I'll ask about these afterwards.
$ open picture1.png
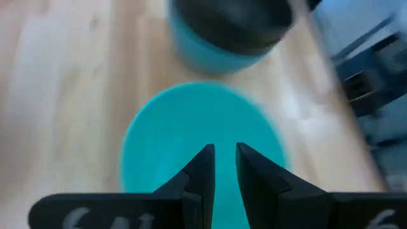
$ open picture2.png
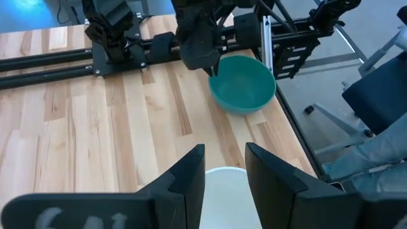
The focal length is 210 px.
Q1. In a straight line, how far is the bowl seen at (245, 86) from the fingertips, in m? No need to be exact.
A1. 0.43 meters

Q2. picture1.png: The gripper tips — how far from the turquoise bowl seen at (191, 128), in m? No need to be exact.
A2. 0.13 meters

